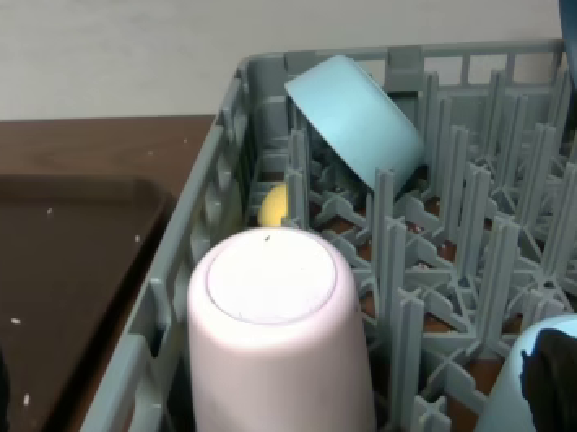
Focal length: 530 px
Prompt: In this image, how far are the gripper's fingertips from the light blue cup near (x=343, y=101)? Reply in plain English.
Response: Straight-line range from the fingertips to the light blue cup near (x=343, y=101): 0.278m.

